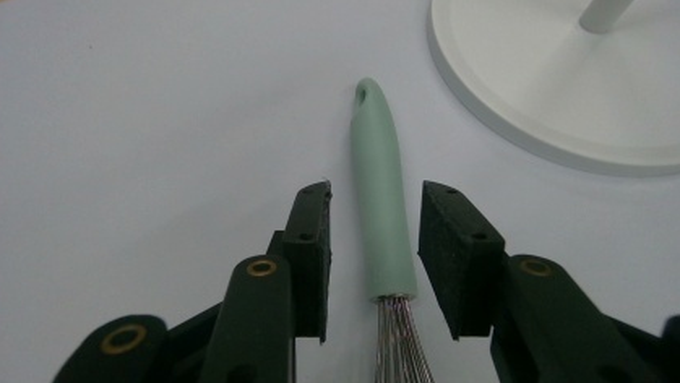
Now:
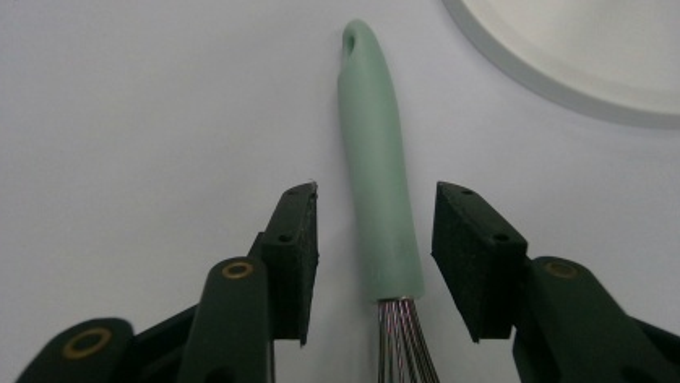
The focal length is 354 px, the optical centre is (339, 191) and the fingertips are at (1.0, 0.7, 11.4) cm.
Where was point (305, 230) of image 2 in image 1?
[324, 228]
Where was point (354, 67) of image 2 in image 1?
[364, 114]
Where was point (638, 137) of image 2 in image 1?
[596, 181]
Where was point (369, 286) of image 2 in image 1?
[370, 285]
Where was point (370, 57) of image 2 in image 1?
[378, 107]
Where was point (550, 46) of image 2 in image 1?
[525, 108]
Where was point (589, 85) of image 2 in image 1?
[556, 139]
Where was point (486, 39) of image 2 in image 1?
[472, 100]
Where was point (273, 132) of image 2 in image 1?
[293, 161]
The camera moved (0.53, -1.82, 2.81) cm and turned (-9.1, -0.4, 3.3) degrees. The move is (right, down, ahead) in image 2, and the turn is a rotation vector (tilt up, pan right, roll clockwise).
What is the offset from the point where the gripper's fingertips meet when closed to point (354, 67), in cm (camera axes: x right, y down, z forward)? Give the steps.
Match in image 1: (364, 114)
Lens distortion: small
Without the rotation = (364, 114) rotated by (9.1, 0.4, -3.3) degrees = (361, 51)
Disparity in y = 51 − 67 = -16 px
Pixels from centre = 51 − 191 = -140 px
Depth = (focal length × move down − pixels from centre × move ahead) ÷ disparity = (354 × (-1.82) − (-140) × 2.81) ÷ (-16) = (-644.28 − (-393.4)) ÷ (-16) = -250.88 ÷ (-16) = 15.7 cm
Right of the camera = (x − centre x) × depth ÷ focal length = (354 − 339) × 15.7 ÷ 354 = 0.7 cm
Down from the camera = (y − centre y) × depth ÷ focal length = (67 − 191) × 15.7 ÷ 354 = -5.5 cm
Offset = (right, down, depth) − fingertips = (0.7, -5.5, 15.7) − (1.0, 0.7, 11.4) = (-0.3, -6.2, 4.3) cm
Is that point where the fingertips would close? no
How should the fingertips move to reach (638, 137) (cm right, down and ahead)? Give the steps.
Match in image 1: (596, 181)
Lens distortion: small
Without the rotation = (596, 181) rotated by (9.1, 0.4, -3.3) degrees = (603, 108)
Disparity in x = 603 − 638 = -35 px
Pixels from centre = 603 − 339 = 264 px
Depth = (focal length × move right − pixels from centre × move ahead) ÷ disparity = (354 × 0.53 − 264 × 2.81) ÷ (-35) = (187.62 − 741.84) ÷ (-35) = -554.22 ÷ (-35) = 15.8 cm
Right of the camera ≈ 13.5 cm
Down from the camera ≈ -2.5 cm
Offset = (right, down, depth) − fingertips = (13.5, -2.5, 15.8) − (1.0, 0.7, 11.4) = (12.5, -3.2, 4.4) cm
Is that point where the fingertips would close? no
